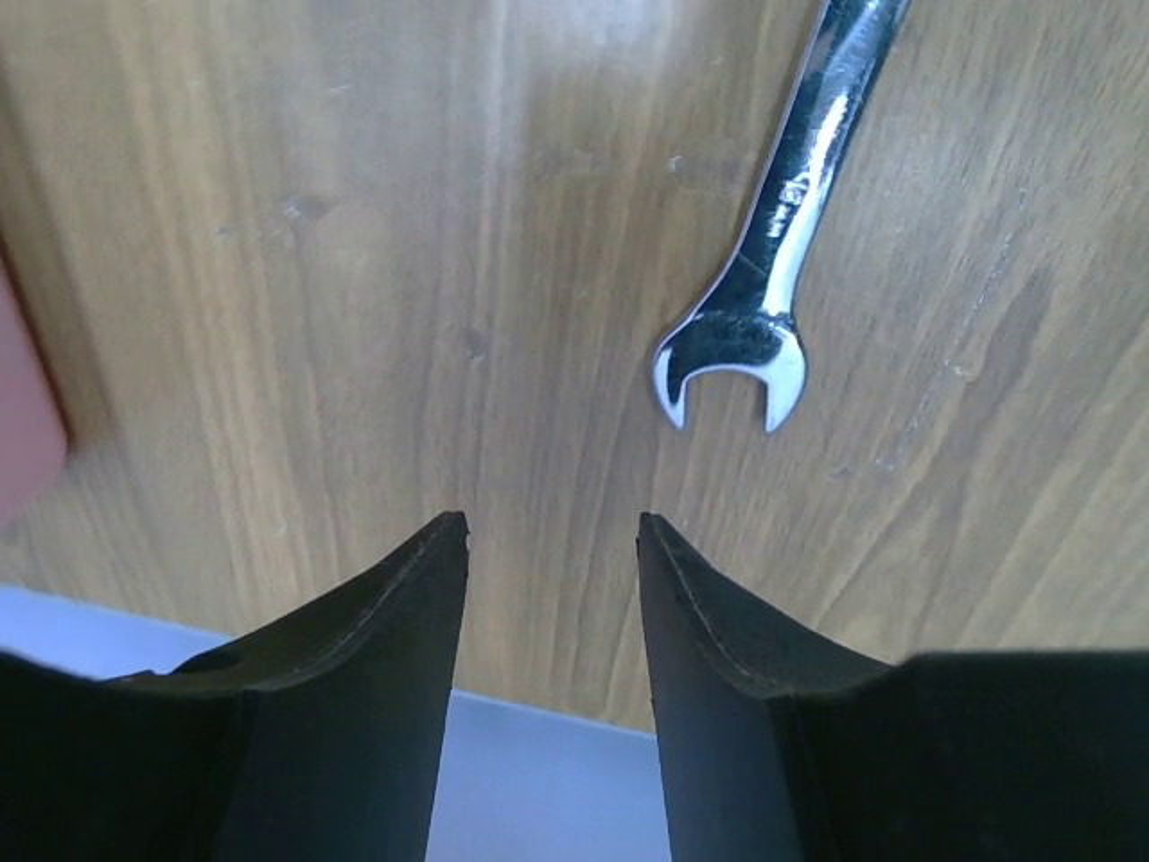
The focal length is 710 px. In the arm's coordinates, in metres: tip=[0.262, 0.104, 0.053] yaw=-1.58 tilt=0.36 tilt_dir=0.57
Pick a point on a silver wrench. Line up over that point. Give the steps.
Silver wrench: pixel (740, 331)
Where the gripper would land: (585, 428)
Gap right in the picture ≈ 0.036 m
Gap up in the picture ≈ 0.032 m
Picture right, in the arm's axes = (cos(yaw), sin(yaw)) = (cos(-1.58), sin(-1.58)) = (-0.009, -1.000)
Picture up, in the arm's axes = (-sin(yaw), cos(yaw)) = (1.000, -0.009)
Move = gap right × picture right + gap up × picture up = 0.036 × (-0.009, -1.000) + 0.032 × (1.000, -0.009) = (0.032, -0.036) m
Goal = tip + move = (0.262, 0.104) + (0.032, -0.036) = (0.294, 0.068) m
Distance to move = √(0.032² + (-0.036)²) = 0.048 m
Lined up before the move (within 0.02 m)? 0.048 ≥ 0.02, so no
